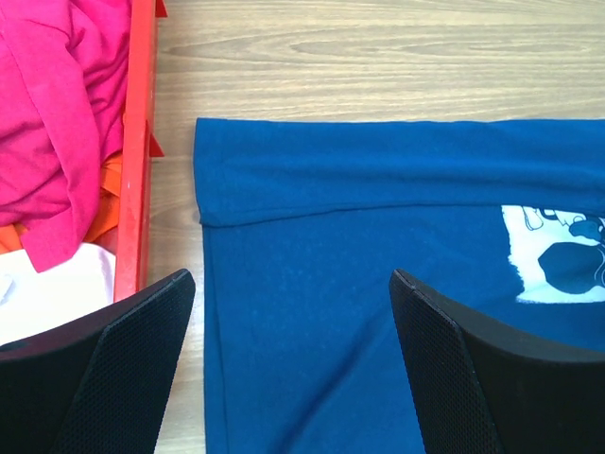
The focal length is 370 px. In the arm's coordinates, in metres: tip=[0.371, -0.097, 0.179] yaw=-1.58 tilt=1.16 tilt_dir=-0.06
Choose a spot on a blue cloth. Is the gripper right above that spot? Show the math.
Blue cloth: at (314, 208)
Spot straight below the gripper: (277, 309)
Offset right in the picture ≈ 0.030 m
Offset up in the picture ≈ 0.085 m
Picture right, in the arm's axes = (cos(yaw), sin(yaw)) = (cos(-1.58), sin(-1.58)) = (-0.009, -1.000)
Picture up, in the arm's axes = (-sin(yaw), cos(yaw)) = (1.000, -0.009)
Move = offset right × picture right + offset up × picture up = 0.030 × (-0.009, -1.000) + 0.085 × (1.000, -0.009) = (0.085, -0.031) m
Target = tip + move = (0.371, -0.097) + (0.085, -0.031) = (0.456, -0.128) m
Length of the move = √(0.085² + (-0.031)²) = 0.090 m
Lined up (within 0.02 m)? 0.090 ≥ 0.02, so no
